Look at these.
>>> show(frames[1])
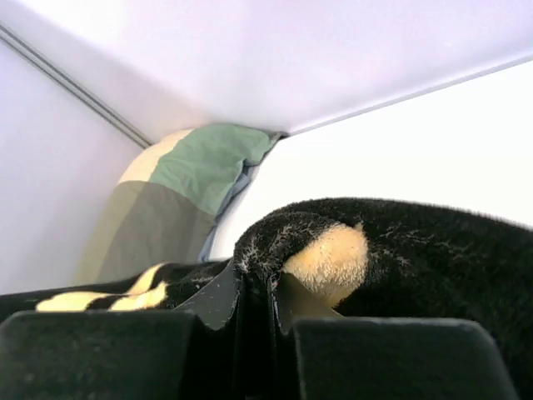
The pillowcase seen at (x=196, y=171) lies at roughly 832mm from the camera.
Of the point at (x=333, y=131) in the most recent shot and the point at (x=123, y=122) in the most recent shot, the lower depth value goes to the point at (x=333, y=131) in the most recent shot.
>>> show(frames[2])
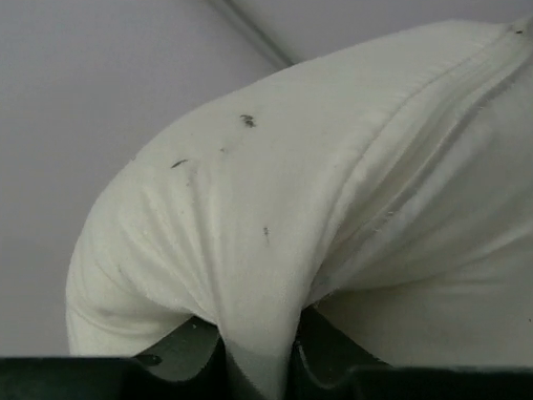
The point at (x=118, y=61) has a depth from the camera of 631mm.
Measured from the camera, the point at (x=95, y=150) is 650mm away.
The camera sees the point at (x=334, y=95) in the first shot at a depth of 759mm.
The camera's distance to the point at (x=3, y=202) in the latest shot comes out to 622mm.
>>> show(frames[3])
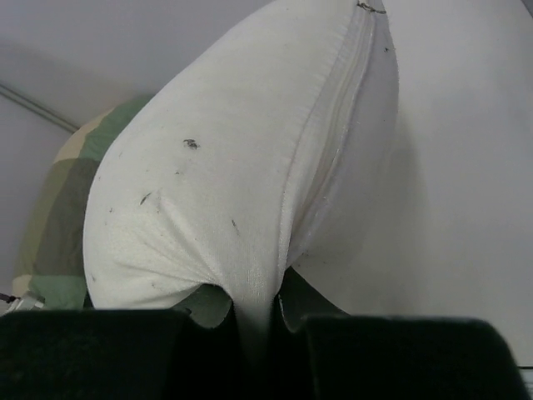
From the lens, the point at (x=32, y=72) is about 891mm away.
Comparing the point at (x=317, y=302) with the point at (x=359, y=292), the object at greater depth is the point at (x=359, y=292).
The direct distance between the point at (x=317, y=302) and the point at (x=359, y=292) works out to 369mm.
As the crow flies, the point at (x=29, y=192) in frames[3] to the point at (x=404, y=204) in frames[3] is 1020mm.
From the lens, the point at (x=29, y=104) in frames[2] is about 602mm away.
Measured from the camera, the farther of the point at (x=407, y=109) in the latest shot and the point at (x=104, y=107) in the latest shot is the point at (x=104, y=107) in the latest shot.
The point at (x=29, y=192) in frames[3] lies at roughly 945mm from the camera.
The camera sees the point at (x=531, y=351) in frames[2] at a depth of 330mm.
